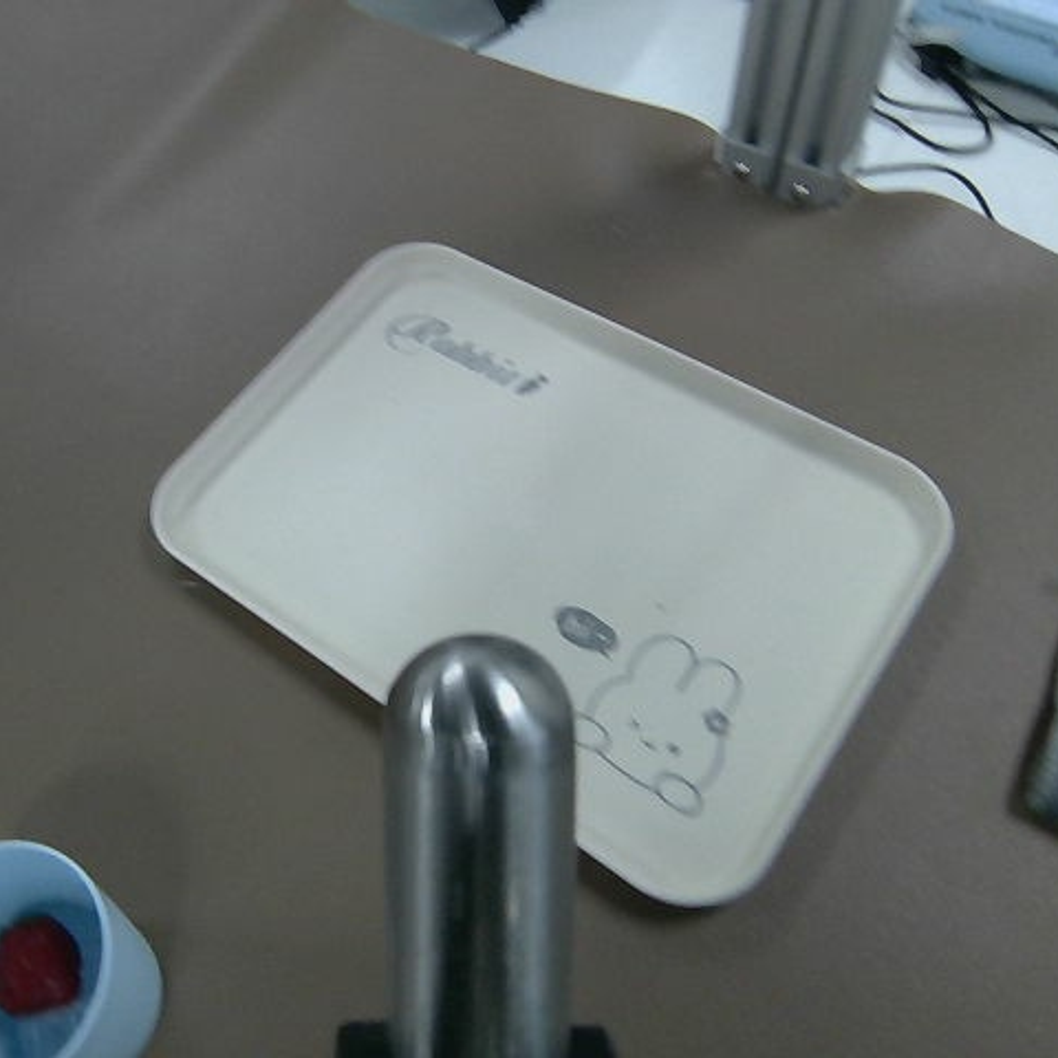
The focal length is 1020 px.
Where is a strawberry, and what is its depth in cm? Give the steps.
Location: (34, 968)
Opposite edges: (19, 920), (43, 1007)
Size in the image = √((43 - 19)² + (1007 - 920)²) = 90 px
Actual size ≈ 3.1 cm
Distance = focal length · actual size / size in the image = 1020 · 3.1 / 90 = 35.1 cm
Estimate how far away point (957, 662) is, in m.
0.42
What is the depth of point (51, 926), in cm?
37.0
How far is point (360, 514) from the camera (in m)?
0.51
